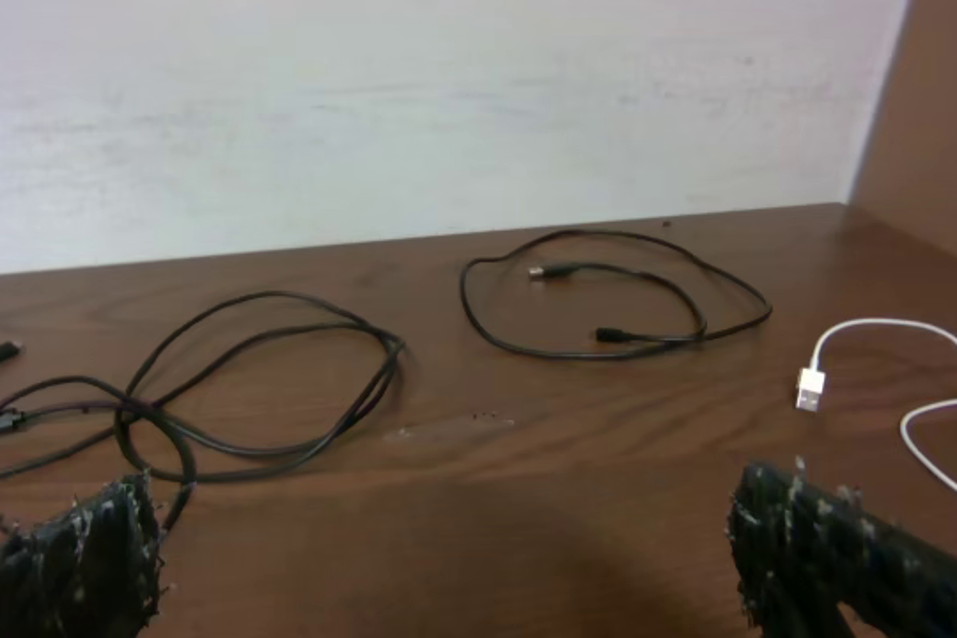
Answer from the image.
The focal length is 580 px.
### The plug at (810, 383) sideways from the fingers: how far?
Right: 0.237 m.

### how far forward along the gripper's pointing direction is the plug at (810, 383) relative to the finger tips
About 0.240 m.

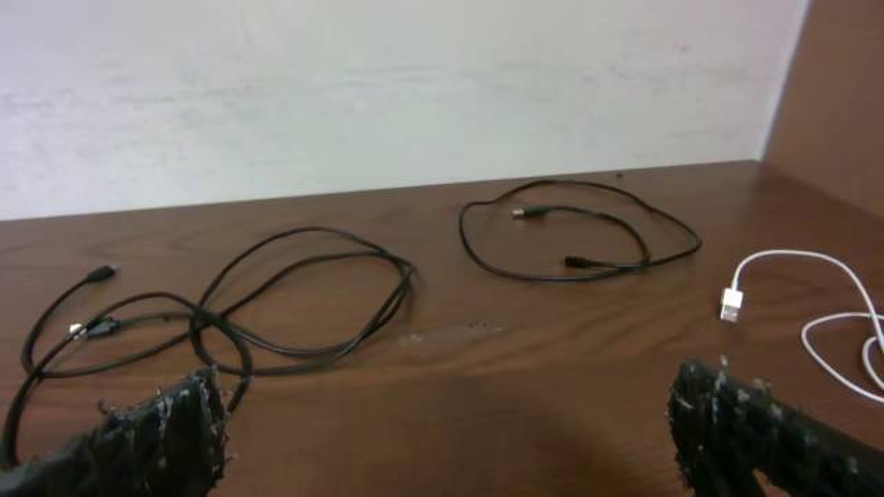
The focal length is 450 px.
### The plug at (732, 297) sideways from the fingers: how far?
Right: 0.237 m.

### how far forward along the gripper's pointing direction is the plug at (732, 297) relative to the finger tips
About 0.241 m.

